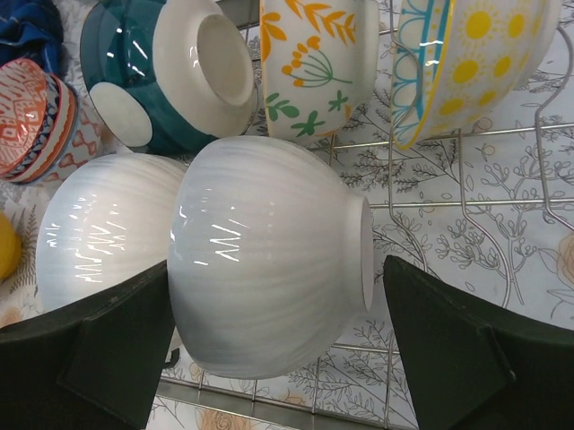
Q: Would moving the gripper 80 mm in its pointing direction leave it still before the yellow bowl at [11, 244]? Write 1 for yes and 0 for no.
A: 1
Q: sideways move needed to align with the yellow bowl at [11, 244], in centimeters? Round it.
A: It's 30 cm to the left.
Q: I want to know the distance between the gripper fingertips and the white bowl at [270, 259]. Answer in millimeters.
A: roughly 25 mm
